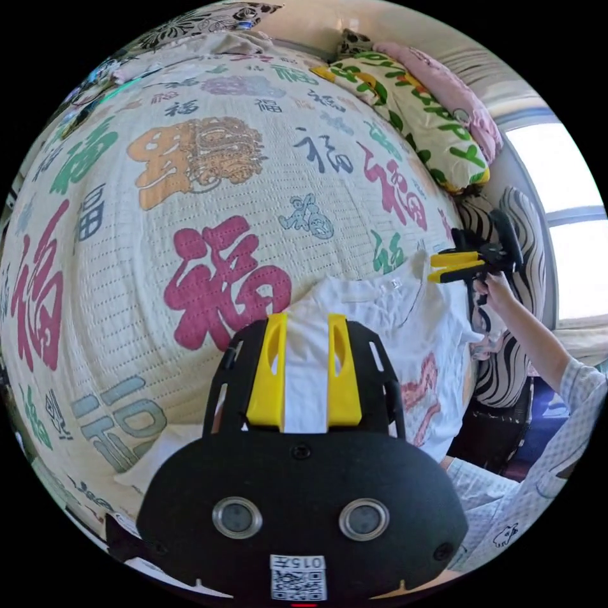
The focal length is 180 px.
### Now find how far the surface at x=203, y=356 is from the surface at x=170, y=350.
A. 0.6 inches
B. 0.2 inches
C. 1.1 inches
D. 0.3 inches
C

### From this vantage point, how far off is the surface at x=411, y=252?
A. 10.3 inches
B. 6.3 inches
A

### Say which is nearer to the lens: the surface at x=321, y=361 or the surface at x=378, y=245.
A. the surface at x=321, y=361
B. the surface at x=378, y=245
A

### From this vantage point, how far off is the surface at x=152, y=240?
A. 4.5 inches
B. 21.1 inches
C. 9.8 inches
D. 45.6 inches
A

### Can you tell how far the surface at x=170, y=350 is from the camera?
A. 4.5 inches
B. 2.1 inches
A

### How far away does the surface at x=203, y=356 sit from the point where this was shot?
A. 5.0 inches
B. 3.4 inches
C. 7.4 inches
A

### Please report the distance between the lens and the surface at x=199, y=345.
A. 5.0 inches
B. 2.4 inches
A

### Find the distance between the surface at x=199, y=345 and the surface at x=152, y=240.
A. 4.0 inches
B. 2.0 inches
A

